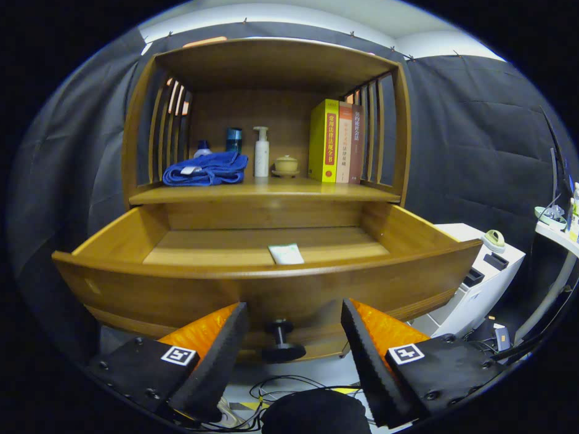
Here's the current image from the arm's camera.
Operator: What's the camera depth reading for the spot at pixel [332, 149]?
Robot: roughly 510 mm
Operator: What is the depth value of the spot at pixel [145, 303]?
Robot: roughly 122 mm
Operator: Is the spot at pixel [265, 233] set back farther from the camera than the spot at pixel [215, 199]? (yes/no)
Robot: yes
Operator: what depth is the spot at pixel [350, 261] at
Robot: roughly 140 mm
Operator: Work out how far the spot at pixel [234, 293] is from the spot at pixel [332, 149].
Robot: roughly 494 mm
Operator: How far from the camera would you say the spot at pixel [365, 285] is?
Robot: roughly 144 mm
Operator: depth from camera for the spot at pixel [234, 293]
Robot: roughly 127 mm
